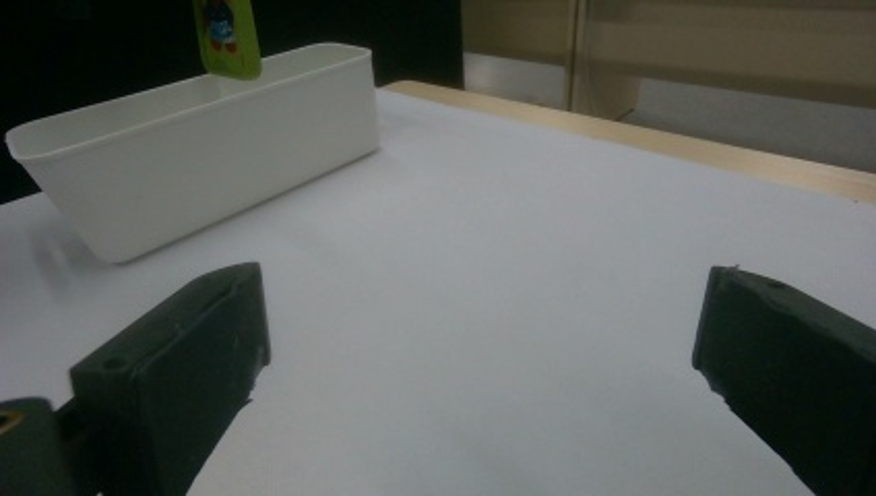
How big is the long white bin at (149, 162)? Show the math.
Physical span ~ 25.5 cm
Edges: (52, 198), (375, 110)
Span in pixels = sqrt((375 - 52)**2 + (198 - 110)**2) = 335 px
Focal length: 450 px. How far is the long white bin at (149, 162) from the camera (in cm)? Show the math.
Distance = focal length * physical span / span in pixels = 450 * 25.5 / 335 = 34.3 cm
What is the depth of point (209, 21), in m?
0.360
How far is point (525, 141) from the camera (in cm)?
44.5
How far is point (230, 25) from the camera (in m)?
0.344
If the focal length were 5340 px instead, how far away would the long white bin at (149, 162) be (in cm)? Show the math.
Distance = focal length * physical span / span in pixels = 5340 * 25.5 / 335 = 406.5 cm
